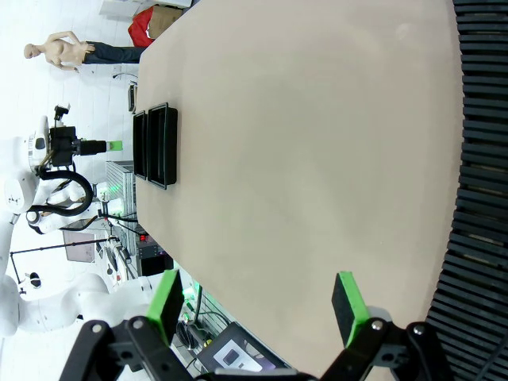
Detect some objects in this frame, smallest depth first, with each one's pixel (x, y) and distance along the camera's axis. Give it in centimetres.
- black plastic tray: [162, 121], 63.6 cm
- black plastic tray: [140, 127], 78.5 cm
- mannequin: [63, 51], 219.0 cm
- red bag: [137, 31], 252.6 cm
- cardboard box: [163, 17], 252.9 cm

